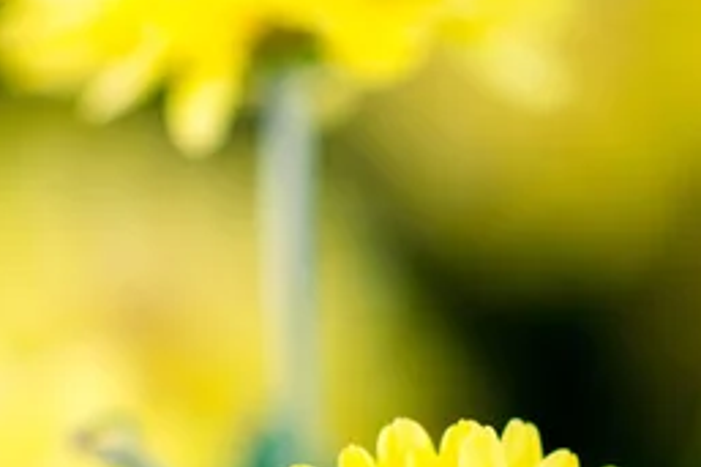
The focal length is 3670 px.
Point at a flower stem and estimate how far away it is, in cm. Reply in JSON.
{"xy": [290, 258], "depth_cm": 34.9}
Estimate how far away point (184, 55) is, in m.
0.347
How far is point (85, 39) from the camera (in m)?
0.351
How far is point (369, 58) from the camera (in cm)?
33.2
